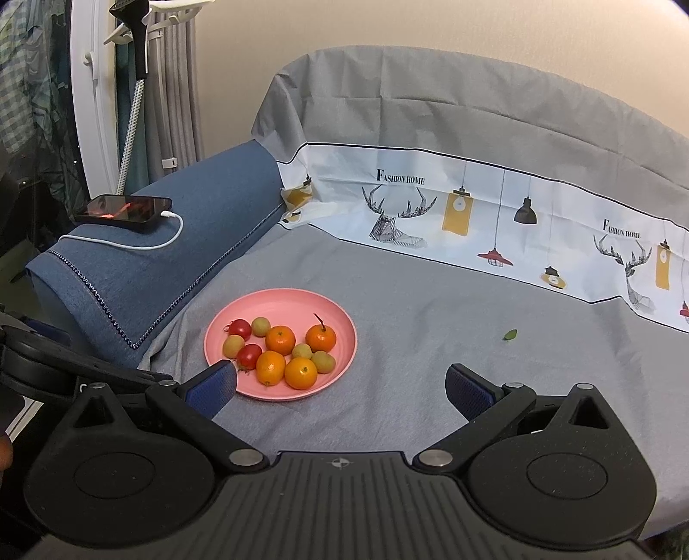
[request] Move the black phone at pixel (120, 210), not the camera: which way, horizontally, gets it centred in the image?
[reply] right
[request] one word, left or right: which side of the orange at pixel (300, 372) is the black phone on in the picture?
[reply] left
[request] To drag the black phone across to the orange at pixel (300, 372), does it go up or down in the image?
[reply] down
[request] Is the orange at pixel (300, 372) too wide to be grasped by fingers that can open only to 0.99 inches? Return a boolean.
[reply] true
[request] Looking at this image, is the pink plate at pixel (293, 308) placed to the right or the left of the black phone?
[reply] right
